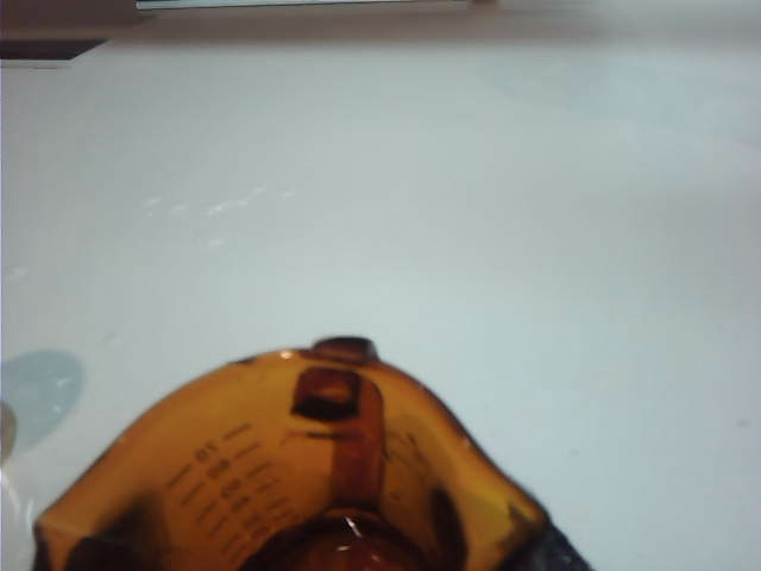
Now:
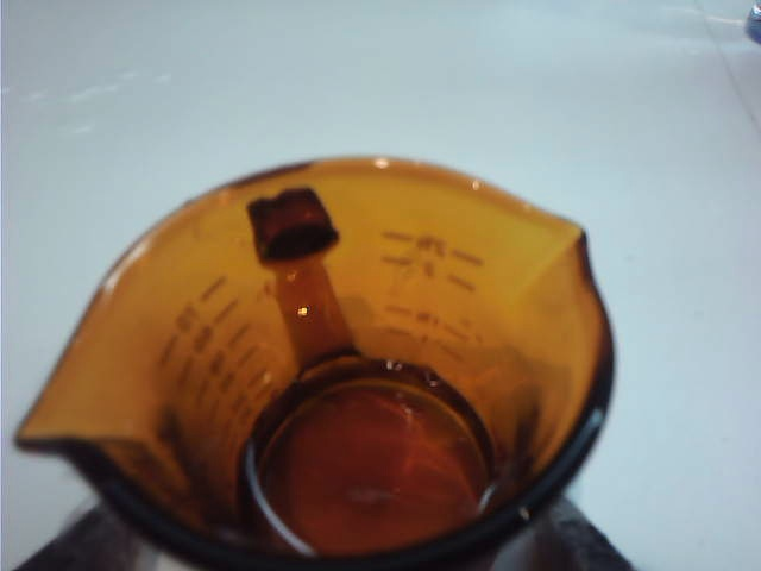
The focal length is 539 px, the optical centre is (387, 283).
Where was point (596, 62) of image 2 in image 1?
[708, 188]
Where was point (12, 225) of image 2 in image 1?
[151, 334]
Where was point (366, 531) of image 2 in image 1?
out of view
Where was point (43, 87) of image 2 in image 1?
[186, 200]
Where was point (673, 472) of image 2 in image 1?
out of view
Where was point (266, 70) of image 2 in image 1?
[377, 189]
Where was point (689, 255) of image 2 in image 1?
out of view
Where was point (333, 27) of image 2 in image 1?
[441, 146]
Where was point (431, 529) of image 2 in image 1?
out of view
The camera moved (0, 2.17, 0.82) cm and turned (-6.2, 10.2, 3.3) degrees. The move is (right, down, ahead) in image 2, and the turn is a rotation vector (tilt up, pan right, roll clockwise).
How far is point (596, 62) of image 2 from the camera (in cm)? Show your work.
Match in image 1: (708, 188)
Lens distortion: small
Without the rotation = (708, 188) rotated by (6.2, -10.2, -3.3) degrees = (589, 122)
Parallax in y = 122 − 62 = 60 px
Pixels from centre = 122 − 283 = -161 px
Depth = (focal length × move down − pixels from centre × move ahead) / parallax = (539 × 2.17 − (-161) × 0.82) / 60 = (1169.63 − (-132.02)) / 60 = 1301.65 / 60 = 21.7 cm
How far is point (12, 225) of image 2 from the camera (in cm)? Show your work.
Match in image 1: (151, 334)
Lens distortion: small
Without the rotation = (151, 334) rotated by (6.2, -10.2, -3.3) degrees = (30, 295)
Parallax in y = 295 − 225 = 70 px
Pixels from centre = 295 − 283 = 12 px
Depth = (focal length × move down − pixels from centre × move ahead) / parallax = (539 × 2.17 − 12 × 0.82) / 70 = (1169.63 − 9.84) / 70 = 1159.79 / 70 = 16.6 cm
